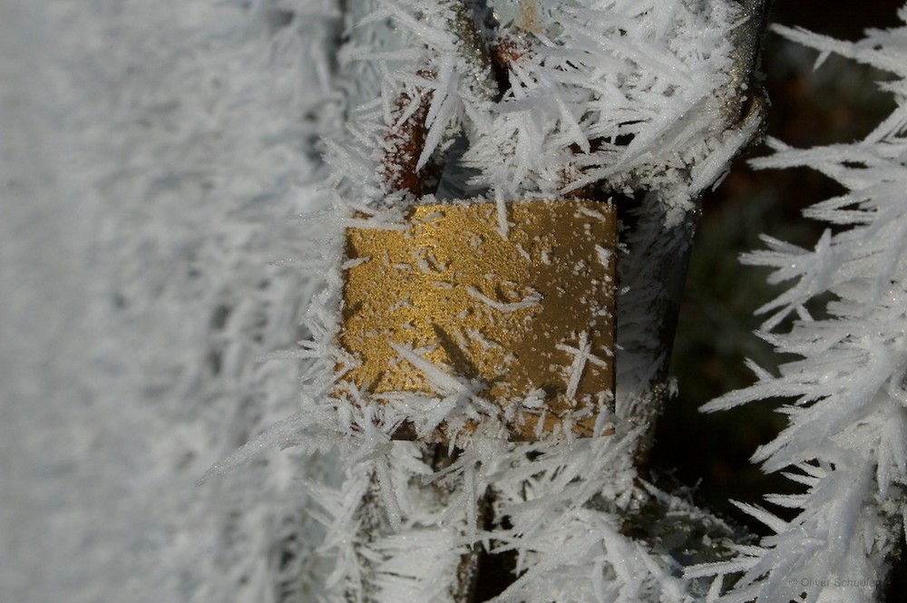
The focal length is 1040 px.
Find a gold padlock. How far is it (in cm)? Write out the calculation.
Location: (480, 300)
Opposite edges: (379, 170), (608, 412)
Apparent size = sqrt((608 - 379)^2 + (412 - 170)^2) = 333 px
Real size: about 4.8 cm
Depth = focal length * real size / apparent size = 1040 * 4.8 / 333 = 15.0 cm
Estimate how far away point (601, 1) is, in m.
0.157
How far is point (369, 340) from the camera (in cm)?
15.2
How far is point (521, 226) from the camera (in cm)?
15.0
